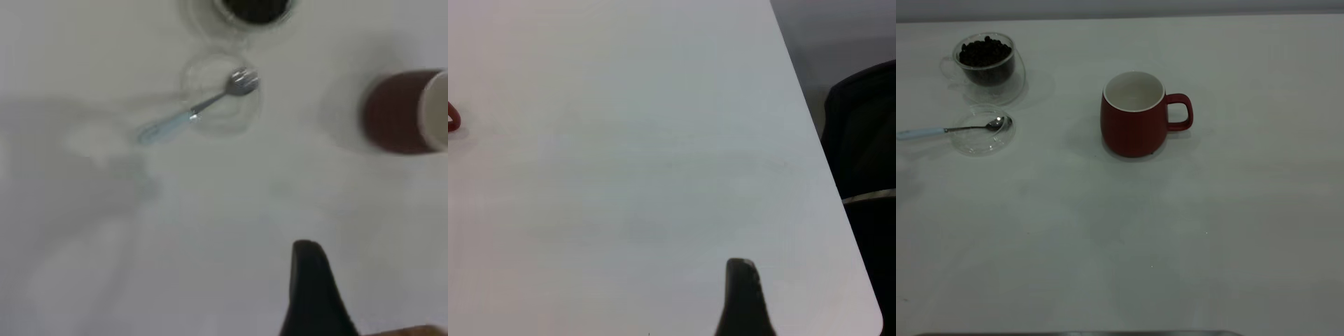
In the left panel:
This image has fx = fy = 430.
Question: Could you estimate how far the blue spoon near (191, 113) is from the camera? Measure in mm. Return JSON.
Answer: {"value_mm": 440}

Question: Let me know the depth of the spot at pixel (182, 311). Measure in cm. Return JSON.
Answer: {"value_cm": 45.1}

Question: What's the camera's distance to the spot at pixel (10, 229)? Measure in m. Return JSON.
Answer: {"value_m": 0.392}

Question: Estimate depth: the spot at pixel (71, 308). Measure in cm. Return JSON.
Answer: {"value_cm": 41.4}

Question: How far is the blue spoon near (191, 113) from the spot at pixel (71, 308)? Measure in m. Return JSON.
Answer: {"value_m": 0.223}

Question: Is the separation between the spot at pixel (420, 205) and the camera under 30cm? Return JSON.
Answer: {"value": false}

